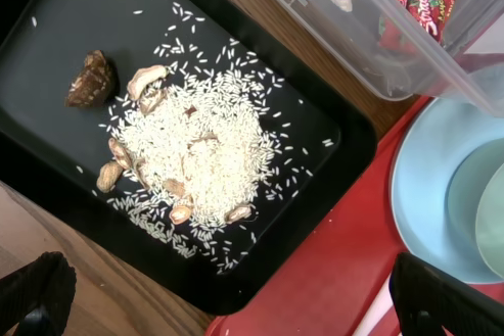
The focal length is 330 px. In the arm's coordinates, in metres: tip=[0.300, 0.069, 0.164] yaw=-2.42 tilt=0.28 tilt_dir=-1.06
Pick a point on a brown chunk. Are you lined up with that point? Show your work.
Brown chunk: pixel (94, 82)
Where the gripper would land: (218, 158)
Gap right in the picture: about -0.084 m
Gap up in the picture: about 0.056 m
Picture right, in the arm's axes = (cos(yaw), sin(yaw)) = (cos(-2.42), sin(-2.42)) = (-0.751, -0.661)
Picture up, in the arm's axes = (-sin(yaw), cos(yaw)) = (0.661, -0.751)
Move = gap right * picture right + gap up * picture up = -0.084 * (-0.751, -0.661) + 0.056 * (0.661, -0.751) = (0.100, 0.013) m
Goal = tip + move = (0.300, 0.069) + (0.100, 0.013) = (0.400, 0.082) m
Distance to move = sqrt(0.100^2 + 0.013^2) = 0.101 m
Lined up (within 0.02 m)? 0.101 >= 0.02, so no
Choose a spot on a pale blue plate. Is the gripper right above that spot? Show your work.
Pale blue plate: pixel (451, 130)
Where the gripper would land: (218, 158)
Gap right in the picture: about 0.191 m
Gap up in the picture: about 0.023 m
Picture right, in the arm's axes = (cos(yaw), sin(yaw)) = (cos(-2.42), sin(-2.42)) = (-0.751, -0.661)
Picture up, in the arm's axes = (-sin(yaw), cos(yaw)) = (0.661, -0.751)
Move = gap right * picture right + gap up * picture up = 0.191 * (-0.751, -0.661) + 0.023 * (0.661, -0.751) = (-0.128, -0.144) m
Goal = tip + move = (0.300, 0.069) + (-0.128, -0.144) = (0.172, -0.075) m
Distance to move = sqrt((-0.128)^2 + (-0.144)^2) = 0.193 m
Lined up (within 0.02 m)? 0.193 >= 0.02, so no
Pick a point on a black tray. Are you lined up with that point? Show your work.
Black tray: pixel (3, 61)
Where the gripper would land: (218, 158)
Gap right in the picture: about -0.158 m
Gap up in the picture: about 0.071 m
Picture right, in the arm's axes = (cos(yaw), sin(yaw)) = (cos(-2.42), sin(-2.42)) = (-0.751, -0.661)
Picture up, in the arm's axes = (-sin(yaw), cos(yaw)) = (0.661, -0.751)
Move = gap right * picture right + gap up * picture up = -0.158 * (-0.751, -0.661) + 0.071 * (0.661, -0.751) = (0.166, 0.051) m
Goal = tip + move = (0.300, 0.069) + (0.166, 0.051) = (0.466, 0.120) m
Distance to move = sqrt(0.166^2 + 0.051^2) = 0.174 m
Lined up (within 0.02 m)? 0.174 >= 0.02, so no
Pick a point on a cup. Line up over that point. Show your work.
Cup: pixel (503, 188)
Where the gripper would land: (218, 158)
Gap right in the picture: about 0.245 m
Gap up in the picture: about -0.028 m
Picture right, in the arm's axes = (cos(yaw), sin(yaw)) = (cos(-2.42), sin(-2.42)) = (-0.751, -0.661)
Picture up, in the arm's axes = (-sin(yaw), cos(yaw)) = (0.661, -0.751)
Move = gap right * picture right + gap up * picture up = 0.245 * (-0.751, -0.661) + (-0.028) * (0.661, -0.751) = (-0.203, -0.141) m
Goal = tip + move = (0.300, 0.069) + (-0.203, -0.141) = (0.097, -0.072) m
Distance to move = sqrt((-0.203)^2 + (-0.141)^2) = 0.247 m
Lined up before the move (within 0.02 m)? 0.247 >= 0.02, so no
